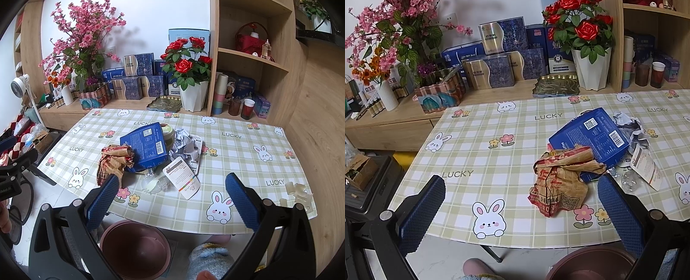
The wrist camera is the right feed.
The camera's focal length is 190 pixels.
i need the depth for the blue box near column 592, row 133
40.4 centimeters
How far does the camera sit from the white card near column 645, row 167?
35.0 centimeters
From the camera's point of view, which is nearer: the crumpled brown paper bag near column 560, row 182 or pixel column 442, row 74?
The crumpled brown paper bag near column 560, row 182
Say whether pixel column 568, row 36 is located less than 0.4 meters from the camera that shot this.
Nope
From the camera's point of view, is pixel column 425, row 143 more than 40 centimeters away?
Yep
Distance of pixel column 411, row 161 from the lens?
111.1 centimeters
